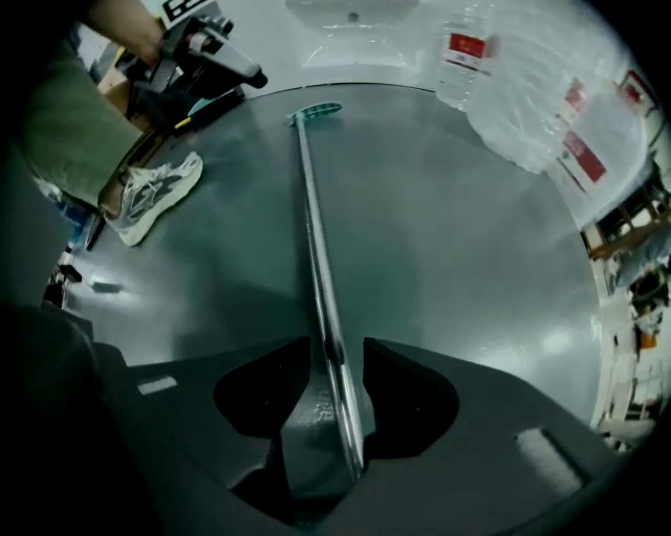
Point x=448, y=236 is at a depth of 160 millimetres.
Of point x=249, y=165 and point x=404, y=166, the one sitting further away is point x=249, y=165.
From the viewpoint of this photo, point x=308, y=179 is 206 millimetres away.
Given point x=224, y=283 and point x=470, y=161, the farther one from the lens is point x=470, y=161.
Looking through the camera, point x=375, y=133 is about 247 millimetres away.
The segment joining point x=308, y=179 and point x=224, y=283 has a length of 174 millimetres.
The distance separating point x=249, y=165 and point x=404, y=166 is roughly 267 millimetres.
